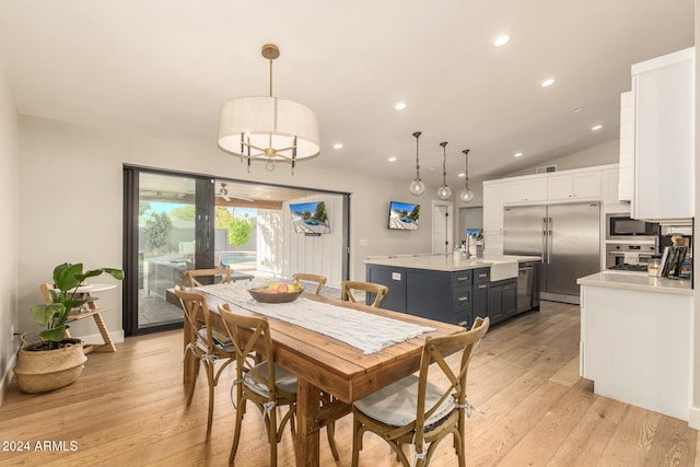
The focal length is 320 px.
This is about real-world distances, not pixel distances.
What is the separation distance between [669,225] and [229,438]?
5.38 meters

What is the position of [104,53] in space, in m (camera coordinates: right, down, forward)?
(-1.79, -1.31, 2.32)

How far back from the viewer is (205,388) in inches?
96.7

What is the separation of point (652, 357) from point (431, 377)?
1513 millimetres

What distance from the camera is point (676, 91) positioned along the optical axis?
2.13m

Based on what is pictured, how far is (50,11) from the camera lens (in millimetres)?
1939

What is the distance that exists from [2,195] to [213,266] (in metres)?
2.07

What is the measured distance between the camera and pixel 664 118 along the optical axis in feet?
7.14

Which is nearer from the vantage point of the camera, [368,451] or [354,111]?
[368,451]

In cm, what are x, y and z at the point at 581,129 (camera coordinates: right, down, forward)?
(368, -165, 506)

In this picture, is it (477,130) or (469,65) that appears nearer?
(469,65)

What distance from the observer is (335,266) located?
268 inches

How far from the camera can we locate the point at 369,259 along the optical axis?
4363mm

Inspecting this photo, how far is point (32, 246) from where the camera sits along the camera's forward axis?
9.77 feet

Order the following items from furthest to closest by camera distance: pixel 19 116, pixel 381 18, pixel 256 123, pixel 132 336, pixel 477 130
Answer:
pixel 477 130, pixel 132 336, pixel 19 116, pixel 381 18, pixel 256 123

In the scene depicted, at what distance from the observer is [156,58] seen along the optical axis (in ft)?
7.93

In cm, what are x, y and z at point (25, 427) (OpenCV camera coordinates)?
(-199, 119, 196)

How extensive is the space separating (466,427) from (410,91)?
119 inches

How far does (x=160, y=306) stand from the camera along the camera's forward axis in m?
3.91

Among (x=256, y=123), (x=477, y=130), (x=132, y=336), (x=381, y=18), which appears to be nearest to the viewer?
(x=256, y=123)

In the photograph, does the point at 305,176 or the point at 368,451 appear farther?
the point at 305,176

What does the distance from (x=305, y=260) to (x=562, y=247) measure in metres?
5.23

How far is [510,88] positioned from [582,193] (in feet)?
9.38
